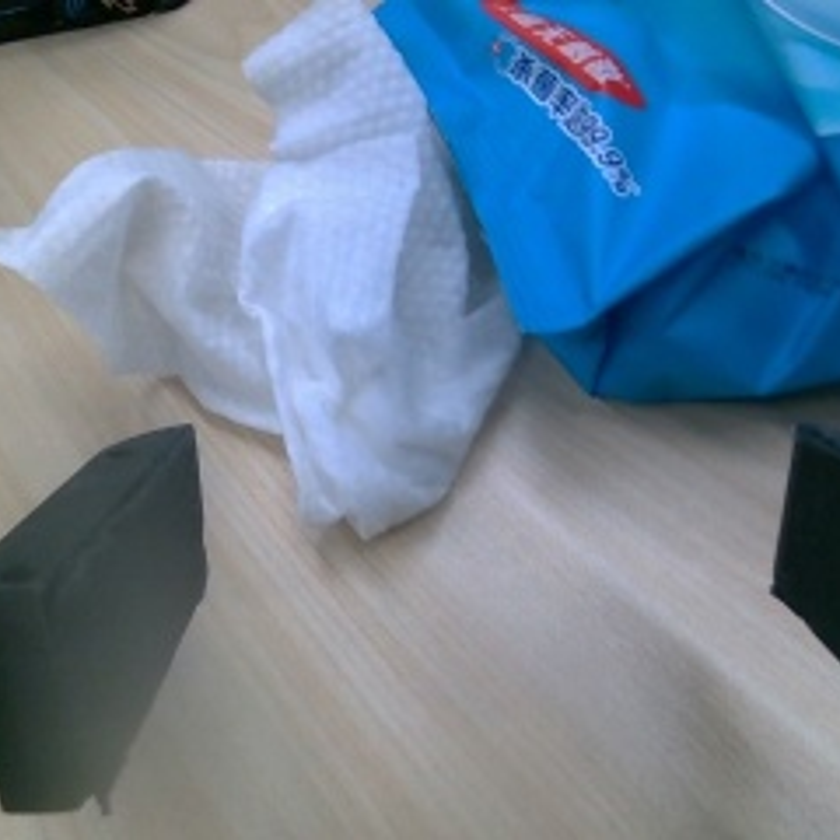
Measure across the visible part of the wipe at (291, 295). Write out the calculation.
True size ≈ 9.1 cm
Opposite edges: (199, 161), (433, 501)
Size in the image = √((433 − 199)² + (501 − 161)²) = 413 px
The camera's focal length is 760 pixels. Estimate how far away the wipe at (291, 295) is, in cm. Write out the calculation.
Depth = focal length × true size / size in the image = 760 × 9.1 / 413 = 16.7 cm
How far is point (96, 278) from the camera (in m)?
0.154
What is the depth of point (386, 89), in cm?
16.2
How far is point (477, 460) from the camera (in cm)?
16.5
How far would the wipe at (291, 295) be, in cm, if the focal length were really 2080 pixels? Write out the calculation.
Depth = focal length × true size / size in the image = 2080 × 9.1 / 413 = 45.8 cm
